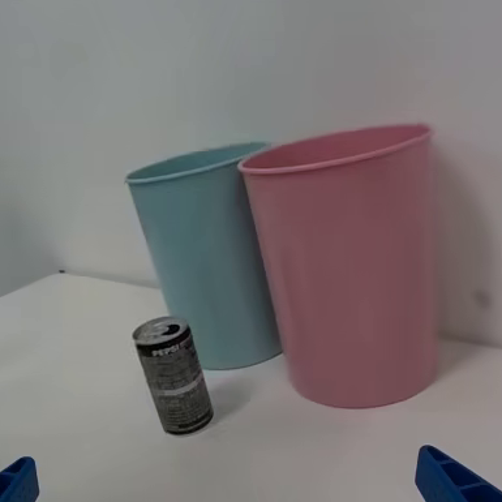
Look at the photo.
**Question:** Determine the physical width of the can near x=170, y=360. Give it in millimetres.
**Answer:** Something like 50 mm.

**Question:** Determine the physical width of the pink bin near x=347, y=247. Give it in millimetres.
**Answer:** Something like 138 mm.

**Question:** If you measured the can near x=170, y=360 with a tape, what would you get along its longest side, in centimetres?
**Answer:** It comes to about 11.1 cm.

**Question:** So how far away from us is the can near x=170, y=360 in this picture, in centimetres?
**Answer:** About 45.1 cm from the camera.

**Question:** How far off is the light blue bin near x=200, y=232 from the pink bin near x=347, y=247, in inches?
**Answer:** Close to 6.6 in.

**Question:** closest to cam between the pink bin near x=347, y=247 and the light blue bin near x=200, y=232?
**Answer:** It looks like the pink bin is nearer.

